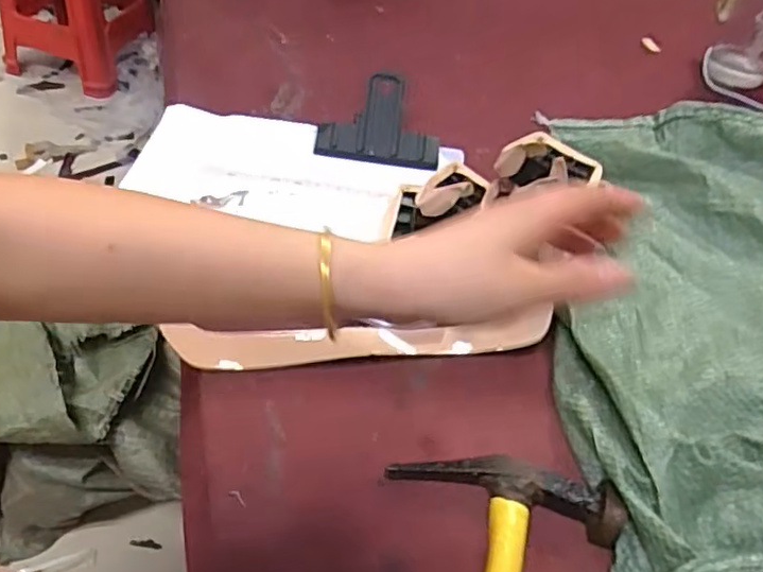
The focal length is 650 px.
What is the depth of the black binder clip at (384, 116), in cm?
62.8
